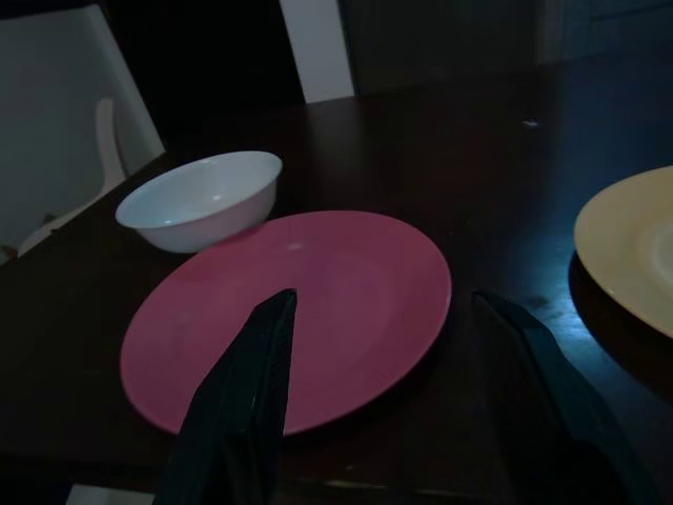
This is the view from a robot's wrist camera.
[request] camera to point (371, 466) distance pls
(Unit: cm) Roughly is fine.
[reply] Estimated at 18 cm.
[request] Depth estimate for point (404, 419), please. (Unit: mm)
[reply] Maybe 196 mm.
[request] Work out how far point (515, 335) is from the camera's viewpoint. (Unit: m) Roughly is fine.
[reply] Looks like 0.08 m.
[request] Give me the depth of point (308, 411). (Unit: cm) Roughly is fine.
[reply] It's about 19 cm away.
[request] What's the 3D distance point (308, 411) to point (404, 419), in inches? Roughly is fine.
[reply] Just about 2 in.
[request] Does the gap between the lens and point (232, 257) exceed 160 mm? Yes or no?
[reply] yes
